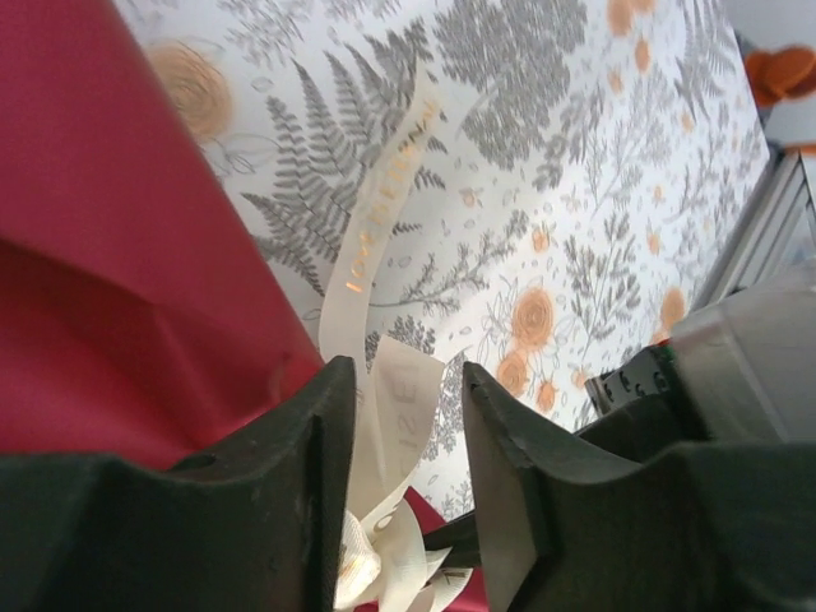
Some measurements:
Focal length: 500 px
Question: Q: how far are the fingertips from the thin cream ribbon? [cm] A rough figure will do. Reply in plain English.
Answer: From the end effector fingertips to the thin cream ribbon it is 7 cm.

